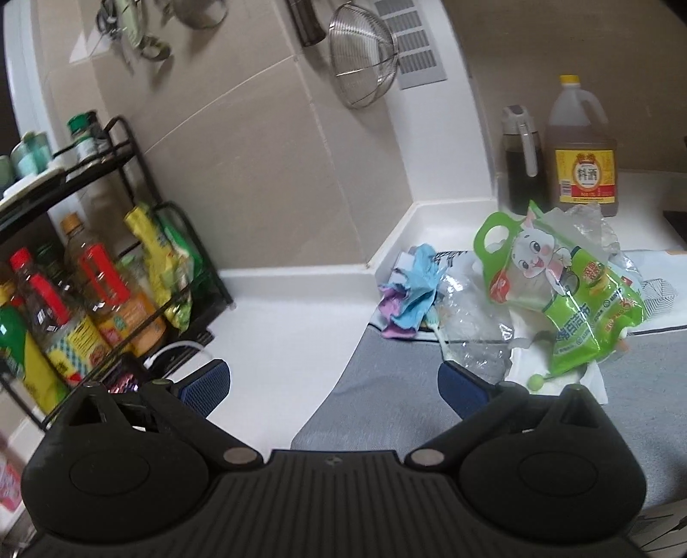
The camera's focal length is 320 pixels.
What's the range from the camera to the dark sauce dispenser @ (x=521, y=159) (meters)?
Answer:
0.459 meters.
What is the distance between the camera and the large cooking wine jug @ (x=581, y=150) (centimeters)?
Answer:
38.1 centimeters.
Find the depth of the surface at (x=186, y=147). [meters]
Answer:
0.434 meters.
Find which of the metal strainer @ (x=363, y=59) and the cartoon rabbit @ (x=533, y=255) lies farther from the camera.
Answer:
The metal strainer.
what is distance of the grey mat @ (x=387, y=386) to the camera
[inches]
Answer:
11.5 inches.
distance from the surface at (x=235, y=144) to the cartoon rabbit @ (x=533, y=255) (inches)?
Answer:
15.2 inches.
